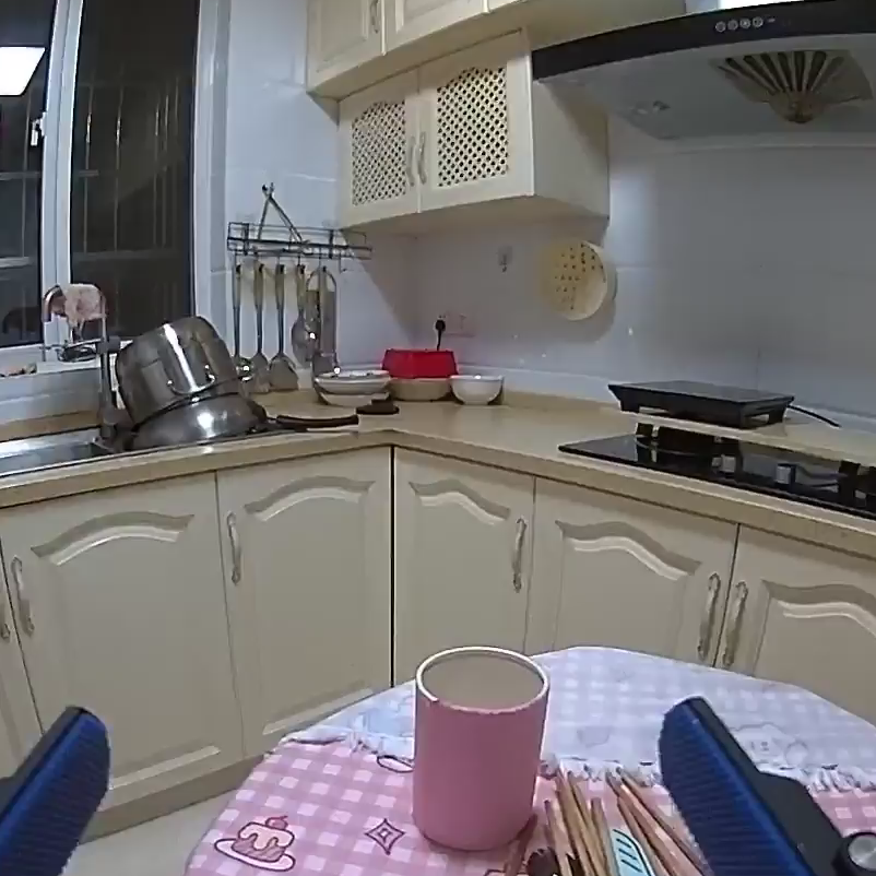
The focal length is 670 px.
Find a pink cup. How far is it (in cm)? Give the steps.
Pixel: (494, 792)
Edges: (415, 745), (540, 752)
Apparent span = sqrt((540 - 415)**2 + (752 - 745)**2) = 125 px
Actual span ~ 7.5 cm
Depth = focal length * actual span / apparent span = 670 * 7.5 / 125 = 40.2 cm
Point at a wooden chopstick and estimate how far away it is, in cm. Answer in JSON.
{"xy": [512, 866], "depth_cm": 37.0}
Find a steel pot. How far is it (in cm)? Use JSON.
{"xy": [178, 363], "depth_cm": 143.7}
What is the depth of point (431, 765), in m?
0.39
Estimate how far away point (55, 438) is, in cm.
148.6
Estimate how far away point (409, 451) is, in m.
1.48
